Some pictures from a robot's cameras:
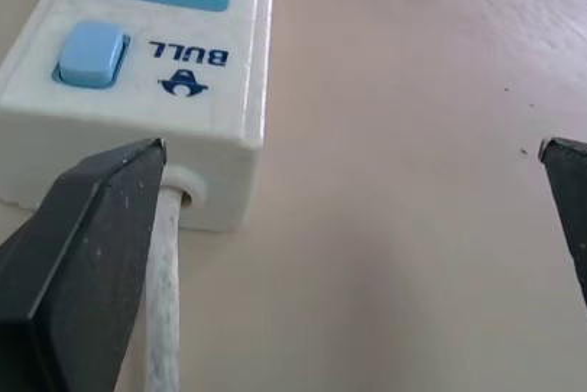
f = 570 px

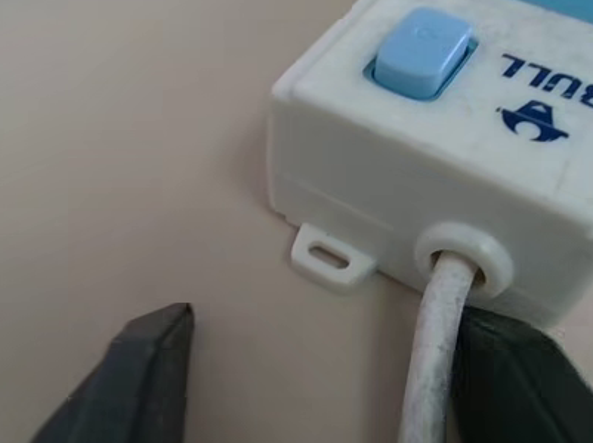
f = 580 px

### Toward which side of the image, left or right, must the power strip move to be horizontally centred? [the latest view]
left

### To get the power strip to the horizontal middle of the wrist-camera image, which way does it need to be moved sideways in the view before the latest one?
right

